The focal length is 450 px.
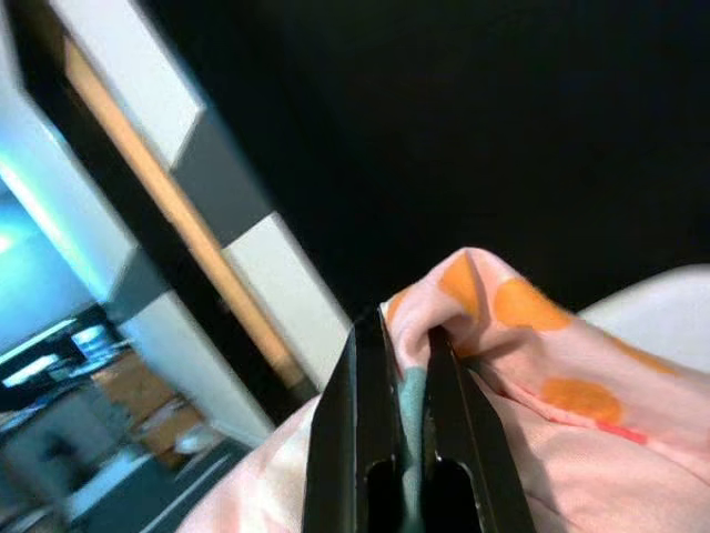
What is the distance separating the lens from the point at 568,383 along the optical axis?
0.300 ft

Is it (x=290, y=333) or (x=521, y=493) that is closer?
(x=521, y=493)

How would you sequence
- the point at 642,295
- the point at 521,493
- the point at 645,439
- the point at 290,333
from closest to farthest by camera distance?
1. the point at 521,493
2. the point at 645,439
3. the point at 642,295
4. the point at 290,333

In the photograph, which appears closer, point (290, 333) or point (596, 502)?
point (596, 502)

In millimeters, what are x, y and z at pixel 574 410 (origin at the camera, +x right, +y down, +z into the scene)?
(44, 30, 91)

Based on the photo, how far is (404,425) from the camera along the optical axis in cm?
7.5

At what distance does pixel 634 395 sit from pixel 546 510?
28 millimetres

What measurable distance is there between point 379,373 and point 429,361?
0.010m

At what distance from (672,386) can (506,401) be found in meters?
0.030

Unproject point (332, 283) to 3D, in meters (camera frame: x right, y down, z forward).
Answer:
(-0.045, 0.044, 0.883)

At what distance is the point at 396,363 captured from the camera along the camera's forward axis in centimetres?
8.4

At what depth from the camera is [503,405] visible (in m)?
0.093

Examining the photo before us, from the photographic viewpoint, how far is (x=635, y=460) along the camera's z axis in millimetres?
81

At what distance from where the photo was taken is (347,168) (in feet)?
2.596

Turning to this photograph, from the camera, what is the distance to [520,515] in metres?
0.062

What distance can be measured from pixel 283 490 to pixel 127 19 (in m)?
0.945

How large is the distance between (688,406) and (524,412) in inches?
1.13

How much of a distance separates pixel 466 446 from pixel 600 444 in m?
0.034

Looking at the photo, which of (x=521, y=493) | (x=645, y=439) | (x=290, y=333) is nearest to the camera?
(x=521, y=493)

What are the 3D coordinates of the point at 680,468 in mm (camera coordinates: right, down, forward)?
(59, 37, 81)

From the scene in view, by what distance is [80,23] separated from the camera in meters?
0.905

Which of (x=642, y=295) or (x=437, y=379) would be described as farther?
(x=642, y=295)

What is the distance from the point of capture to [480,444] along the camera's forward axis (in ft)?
0.226
